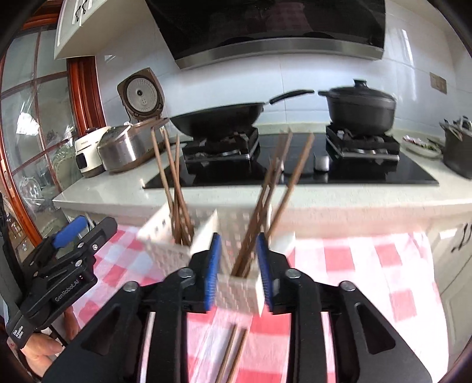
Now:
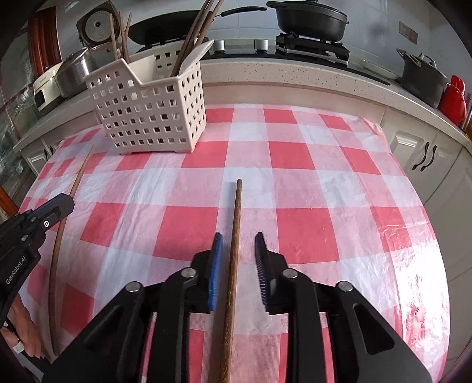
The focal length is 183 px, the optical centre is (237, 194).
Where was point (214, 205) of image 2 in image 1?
[280, 371]
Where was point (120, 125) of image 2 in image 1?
hidden
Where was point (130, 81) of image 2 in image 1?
hidden
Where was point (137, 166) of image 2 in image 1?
[204, 320]
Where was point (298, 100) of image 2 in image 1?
[356, 233]
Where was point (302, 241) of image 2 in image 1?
out of view
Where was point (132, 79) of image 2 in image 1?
hidden
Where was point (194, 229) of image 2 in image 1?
out of view
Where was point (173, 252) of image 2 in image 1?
out of view
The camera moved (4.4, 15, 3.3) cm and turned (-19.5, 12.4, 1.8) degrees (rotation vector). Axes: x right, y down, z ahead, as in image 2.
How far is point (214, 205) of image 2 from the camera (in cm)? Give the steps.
In image 1: (280, 371)
Lens distortion: too large to triangulate
Estimated depth ≈ 18.3 cm
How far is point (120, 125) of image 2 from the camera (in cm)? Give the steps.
In image 1: hidden, so can't triangulate
Estimated depth ≈ 20.6 cm
